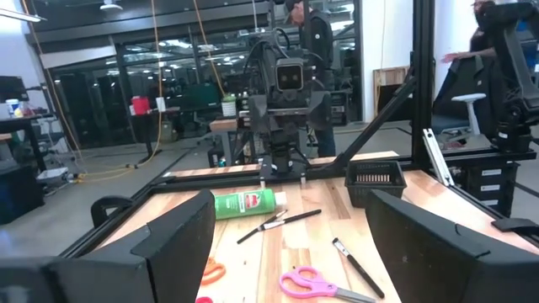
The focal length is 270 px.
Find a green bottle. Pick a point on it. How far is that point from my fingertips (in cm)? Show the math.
Where the fingertips would meet: at (296, 201), depth ≈ 11.0 cm
Green bottle: at (240, 204), depth ≈ 55.0 cm
Forward = object depth − fingertip depth = 55.0 − 11.0 = 44.0 cm
Right of the fingertips ≈ -7.2 cm
Down from the fingertips ≈ 8.4 cm
Straight-line distance = √(forward² + right² + down²) = √(44.0² + (-7.2)² + 8.4²) = 45.4 cm
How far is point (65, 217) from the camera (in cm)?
257.4
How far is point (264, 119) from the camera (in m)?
0.393
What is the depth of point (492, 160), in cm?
67.2
